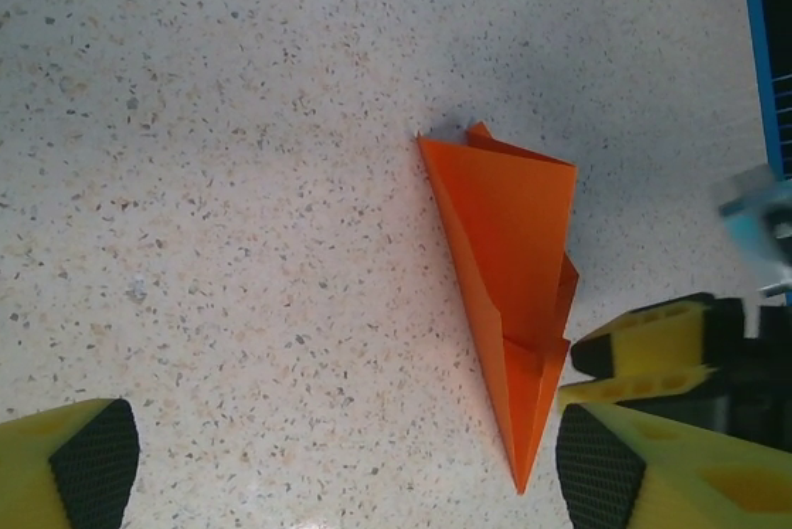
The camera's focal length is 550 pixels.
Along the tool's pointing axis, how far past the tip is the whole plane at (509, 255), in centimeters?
16.9 cm.
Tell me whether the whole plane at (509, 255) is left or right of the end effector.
Right.
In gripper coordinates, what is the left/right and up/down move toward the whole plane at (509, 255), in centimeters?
8.0 cm right / 6.4 cm down.
